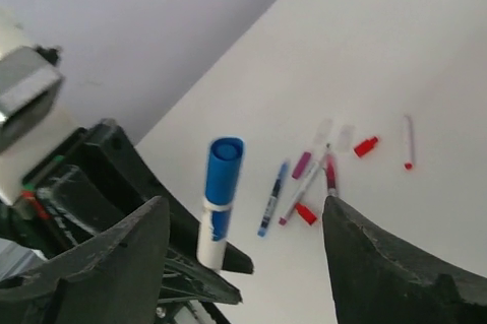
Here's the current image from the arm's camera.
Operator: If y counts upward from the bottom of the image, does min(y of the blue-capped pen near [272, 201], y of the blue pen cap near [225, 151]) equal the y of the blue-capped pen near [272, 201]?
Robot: yes
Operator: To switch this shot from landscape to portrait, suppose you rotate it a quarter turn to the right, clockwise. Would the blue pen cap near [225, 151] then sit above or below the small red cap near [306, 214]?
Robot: above
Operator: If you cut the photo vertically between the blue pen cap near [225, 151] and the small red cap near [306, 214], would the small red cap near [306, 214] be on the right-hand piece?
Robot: yes
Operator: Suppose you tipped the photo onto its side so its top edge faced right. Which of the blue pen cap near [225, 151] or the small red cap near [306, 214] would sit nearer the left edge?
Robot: the small red cap
